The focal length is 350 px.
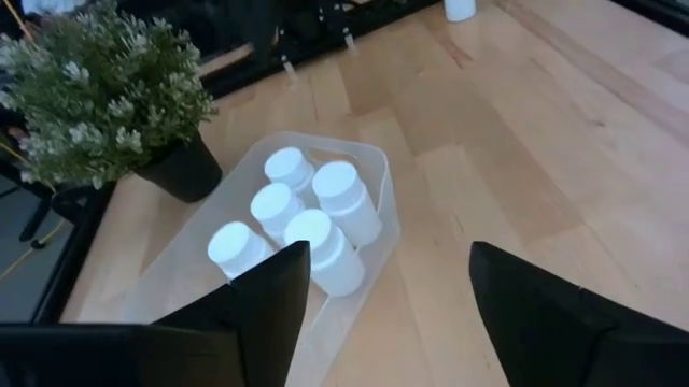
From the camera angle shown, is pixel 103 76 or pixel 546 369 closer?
pixel 546 369

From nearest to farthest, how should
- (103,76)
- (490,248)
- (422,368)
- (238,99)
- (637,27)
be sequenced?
(490,248)
(422,368)
(103,76)
(637,27)
(238,99)

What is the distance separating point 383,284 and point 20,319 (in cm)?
39.5

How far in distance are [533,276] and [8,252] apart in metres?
3.00

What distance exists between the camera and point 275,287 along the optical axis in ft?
0.24

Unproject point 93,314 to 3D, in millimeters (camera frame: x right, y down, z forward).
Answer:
(-271, 125, 367)

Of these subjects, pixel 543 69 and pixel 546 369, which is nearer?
pixel 546 369

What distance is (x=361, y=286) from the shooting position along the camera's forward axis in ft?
0.92

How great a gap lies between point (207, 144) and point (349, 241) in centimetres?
32.6

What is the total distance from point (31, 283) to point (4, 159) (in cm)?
97.0

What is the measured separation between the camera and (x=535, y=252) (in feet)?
0.83

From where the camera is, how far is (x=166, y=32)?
0.34 metres

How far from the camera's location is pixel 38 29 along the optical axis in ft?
0.97

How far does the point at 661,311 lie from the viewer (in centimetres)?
20.5

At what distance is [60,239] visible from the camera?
6.655ft

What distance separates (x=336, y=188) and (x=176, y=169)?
21.8cm

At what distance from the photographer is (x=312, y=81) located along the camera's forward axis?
0.52 metres

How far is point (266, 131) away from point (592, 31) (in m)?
0.41

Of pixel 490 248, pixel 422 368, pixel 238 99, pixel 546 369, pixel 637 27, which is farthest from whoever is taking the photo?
pixel 238 99

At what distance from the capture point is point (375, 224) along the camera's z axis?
0.29m

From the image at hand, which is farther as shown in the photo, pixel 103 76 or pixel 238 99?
pixel 238 99

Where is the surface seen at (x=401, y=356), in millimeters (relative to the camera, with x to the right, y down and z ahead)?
(37, 110, 239)

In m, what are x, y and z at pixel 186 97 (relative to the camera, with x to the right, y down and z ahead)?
(-0.153, -0.095, 0.329)
